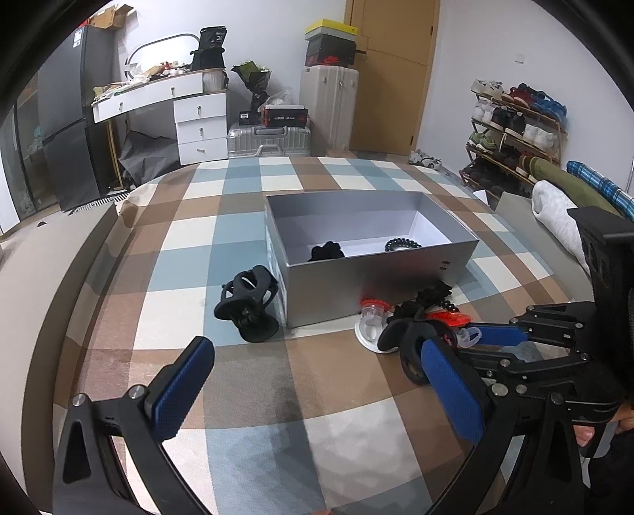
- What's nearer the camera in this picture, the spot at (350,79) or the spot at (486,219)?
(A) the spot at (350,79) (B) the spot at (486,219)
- B
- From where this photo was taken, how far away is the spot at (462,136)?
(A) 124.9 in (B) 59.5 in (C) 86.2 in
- B
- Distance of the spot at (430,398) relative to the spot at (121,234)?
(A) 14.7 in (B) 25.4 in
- A
